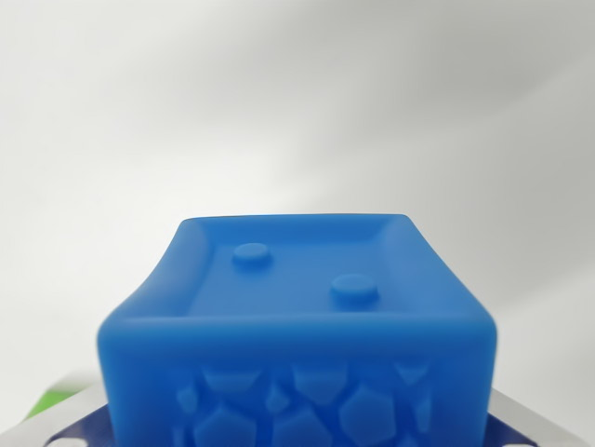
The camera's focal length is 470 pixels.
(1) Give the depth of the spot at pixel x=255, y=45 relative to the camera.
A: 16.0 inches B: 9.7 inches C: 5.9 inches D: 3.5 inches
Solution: B
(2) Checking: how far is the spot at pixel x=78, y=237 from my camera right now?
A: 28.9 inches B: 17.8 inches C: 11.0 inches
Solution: C
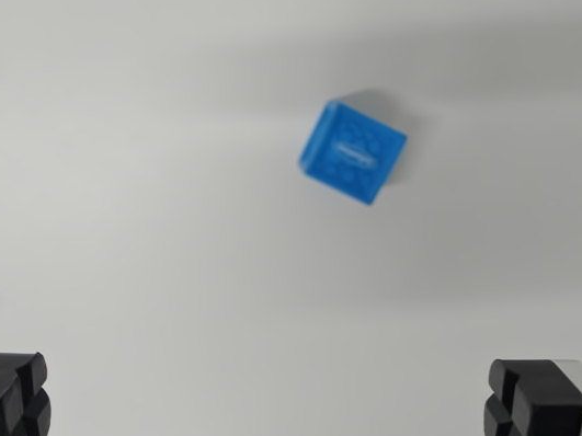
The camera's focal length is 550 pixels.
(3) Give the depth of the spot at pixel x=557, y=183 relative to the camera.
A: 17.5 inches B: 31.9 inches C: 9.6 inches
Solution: A
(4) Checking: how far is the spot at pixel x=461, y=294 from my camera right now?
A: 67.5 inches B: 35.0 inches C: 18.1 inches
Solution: C
